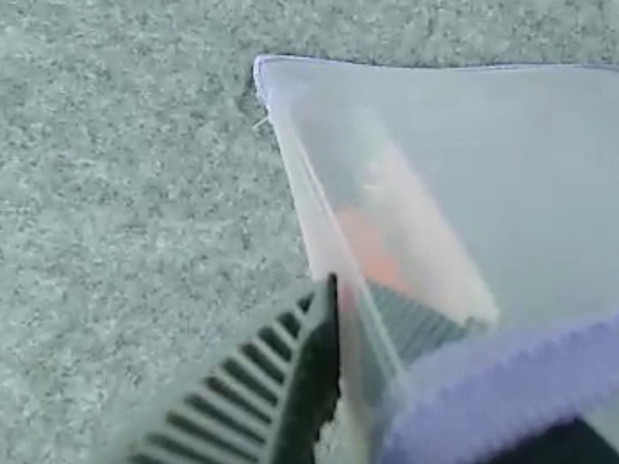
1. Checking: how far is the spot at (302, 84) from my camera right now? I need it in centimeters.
28.1 cm, roughly.
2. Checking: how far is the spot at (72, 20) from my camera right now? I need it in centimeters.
27.9 cm, roughly.
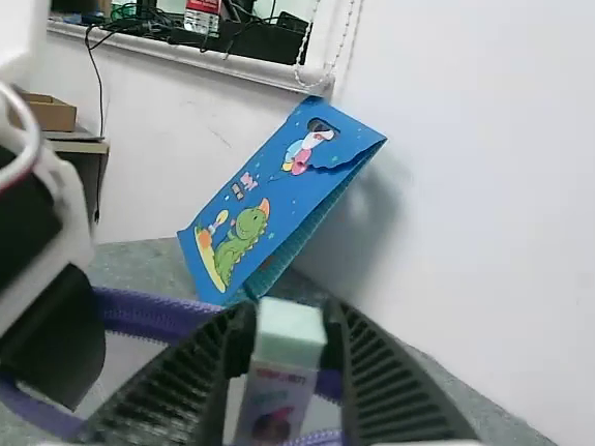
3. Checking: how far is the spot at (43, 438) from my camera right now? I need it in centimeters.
32.2 cm, roughly.
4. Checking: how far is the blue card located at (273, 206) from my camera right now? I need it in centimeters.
49.0 cm, roughly.
